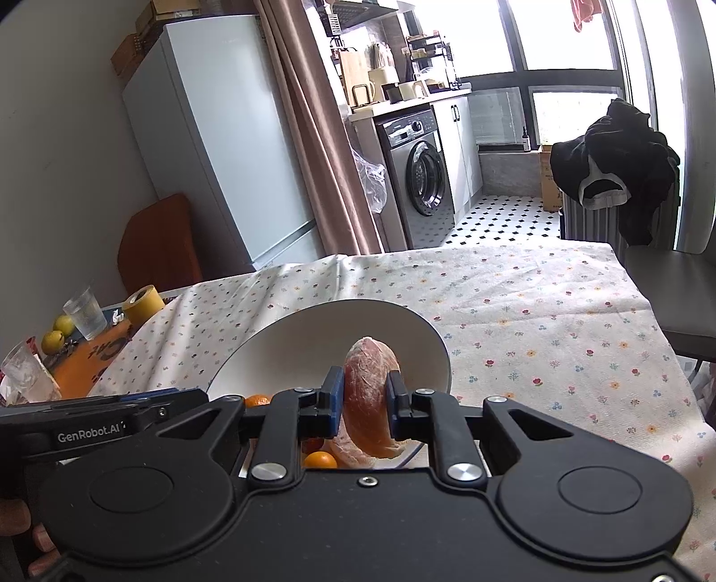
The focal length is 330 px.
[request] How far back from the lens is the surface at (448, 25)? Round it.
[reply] 2.0 m.
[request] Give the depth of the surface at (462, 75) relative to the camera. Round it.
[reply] 2.2 m.
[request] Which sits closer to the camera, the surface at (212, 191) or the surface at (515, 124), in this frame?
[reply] The surface at (212, 191).
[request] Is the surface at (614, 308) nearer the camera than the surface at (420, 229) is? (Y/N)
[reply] Y.
